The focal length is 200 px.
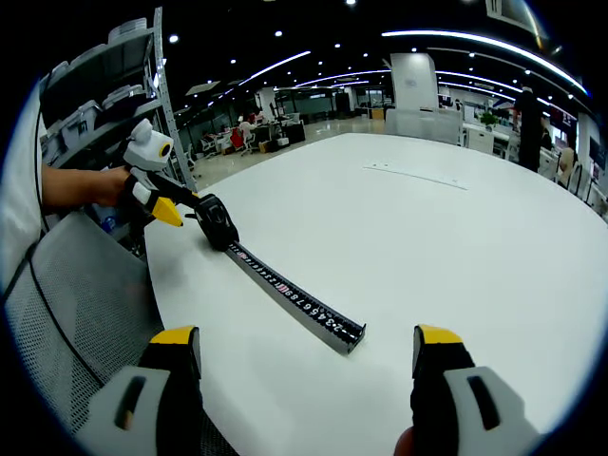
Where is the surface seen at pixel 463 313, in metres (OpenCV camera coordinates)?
(0.165, 0.085, 0.153)

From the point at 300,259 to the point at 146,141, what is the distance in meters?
0.303

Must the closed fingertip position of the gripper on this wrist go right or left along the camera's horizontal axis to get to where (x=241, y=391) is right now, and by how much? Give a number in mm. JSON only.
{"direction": "left", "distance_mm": 63}

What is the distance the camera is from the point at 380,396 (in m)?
0.115

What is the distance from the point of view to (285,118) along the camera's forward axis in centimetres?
474.3

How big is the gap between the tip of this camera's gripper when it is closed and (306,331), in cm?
6.5

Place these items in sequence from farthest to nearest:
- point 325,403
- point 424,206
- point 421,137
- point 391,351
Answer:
point 421,137 → point 424,206 → point 391,351 → point 325,403

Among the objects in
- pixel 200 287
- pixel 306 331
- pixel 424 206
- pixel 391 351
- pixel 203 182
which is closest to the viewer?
pixel 391 351

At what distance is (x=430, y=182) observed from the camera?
40.7 centimetres

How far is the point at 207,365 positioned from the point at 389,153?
0.750 meters

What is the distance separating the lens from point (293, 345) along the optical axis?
0.171 metres

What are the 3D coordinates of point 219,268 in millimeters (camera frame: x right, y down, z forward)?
(-132, 52, 280)

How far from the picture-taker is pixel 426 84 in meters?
3.304

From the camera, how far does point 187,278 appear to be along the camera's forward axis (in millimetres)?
269

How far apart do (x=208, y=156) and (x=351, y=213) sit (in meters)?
6.092

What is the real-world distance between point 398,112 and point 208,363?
133.4 cm

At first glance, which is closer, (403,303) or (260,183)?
(403,303)

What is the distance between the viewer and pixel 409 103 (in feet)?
12.757

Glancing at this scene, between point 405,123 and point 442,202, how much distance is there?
906 mm

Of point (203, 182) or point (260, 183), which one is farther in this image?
point (203, 182)

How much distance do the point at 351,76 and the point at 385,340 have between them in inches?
275.26

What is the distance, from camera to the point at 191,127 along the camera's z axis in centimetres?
473.7

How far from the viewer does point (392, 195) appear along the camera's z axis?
378 mm

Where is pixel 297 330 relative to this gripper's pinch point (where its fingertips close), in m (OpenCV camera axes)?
(-0.014, 0.034, 0.058)

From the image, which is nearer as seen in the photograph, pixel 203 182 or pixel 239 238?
pixel 239 238

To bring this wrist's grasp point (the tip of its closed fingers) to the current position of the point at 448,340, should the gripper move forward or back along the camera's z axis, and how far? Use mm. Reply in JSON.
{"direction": "back", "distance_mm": 51}

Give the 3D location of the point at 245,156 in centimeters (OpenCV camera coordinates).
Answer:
(-148.0, -185.9, 438.8)
